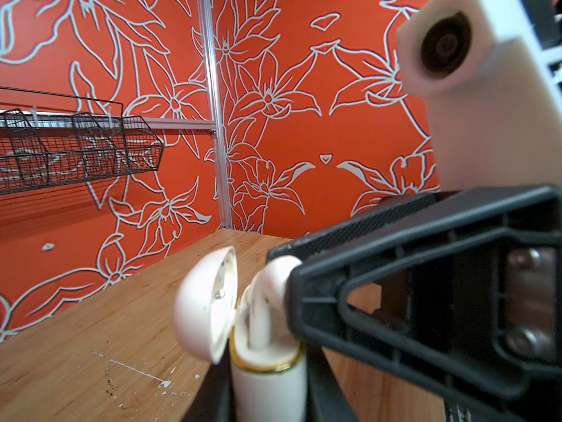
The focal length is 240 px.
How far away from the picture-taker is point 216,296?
3.03 inches

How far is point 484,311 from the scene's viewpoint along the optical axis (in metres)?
0.07

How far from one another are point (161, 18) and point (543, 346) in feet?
3.16

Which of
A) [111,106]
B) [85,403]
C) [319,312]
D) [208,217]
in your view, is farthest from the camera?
[208,217]

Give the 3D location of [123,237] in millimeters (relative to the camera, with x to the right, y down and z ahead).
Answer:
(-454, 71, 652)

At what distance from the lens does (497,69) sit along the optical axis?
8.3cm

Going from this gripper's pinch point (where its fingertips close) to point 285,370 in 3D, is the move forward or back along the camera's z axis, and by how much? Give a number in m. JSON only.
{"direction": "back", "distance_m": 0.033}

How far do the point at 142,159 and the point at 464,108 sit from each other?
71.2 cm

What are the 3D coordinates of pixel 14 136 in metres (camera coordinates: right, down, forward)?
(-0.516, -0.133, 0.421)

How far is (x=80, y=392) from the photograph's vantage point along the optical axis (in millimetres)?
335

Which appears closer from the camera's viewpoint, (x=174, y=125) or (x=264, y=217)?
(x=174, y=125)

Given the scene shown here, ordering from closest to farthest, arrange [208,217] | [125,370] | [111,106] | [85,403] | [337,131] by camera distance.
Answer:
[85,403], [125,370], [111,106], [337,131], [208,217]

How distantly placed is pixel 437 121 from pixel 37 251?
72.7 centimetres

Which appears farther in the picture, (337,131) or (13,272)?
(337,131)

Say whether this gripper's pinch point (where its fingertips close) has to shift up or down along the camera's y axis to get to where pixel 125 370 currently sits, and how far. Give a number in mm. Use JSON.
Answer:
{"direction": "down", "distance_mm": 188}

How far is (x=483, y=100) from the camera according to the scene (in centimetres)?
8.9

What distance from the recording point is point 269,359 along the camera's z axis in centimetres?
6.3

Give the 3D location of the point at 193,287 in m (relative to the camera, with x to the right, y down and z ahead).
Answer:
(-0.026, 0.021, 0.069)

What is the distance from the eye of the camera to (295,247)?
0.245ft

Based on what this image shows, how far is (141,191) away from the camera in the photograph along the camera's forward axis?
68.9 cm

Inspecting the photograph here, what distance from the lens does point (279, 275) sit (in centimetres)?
6.6

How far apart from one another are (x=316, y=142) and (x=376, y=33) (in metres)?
0.31

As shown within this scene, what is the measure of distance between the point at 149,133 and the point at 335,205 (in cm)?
61.5

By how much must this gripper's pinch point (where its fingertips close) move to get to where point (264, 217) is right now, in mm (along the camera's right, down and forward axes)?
(-62, -25, 860)

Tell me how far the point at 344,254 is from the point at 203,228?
0.93m

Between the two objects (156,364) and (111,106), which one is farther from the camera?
(111,106)

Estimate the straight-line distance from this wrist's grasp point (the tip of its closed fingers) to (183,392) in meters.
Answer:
0.33
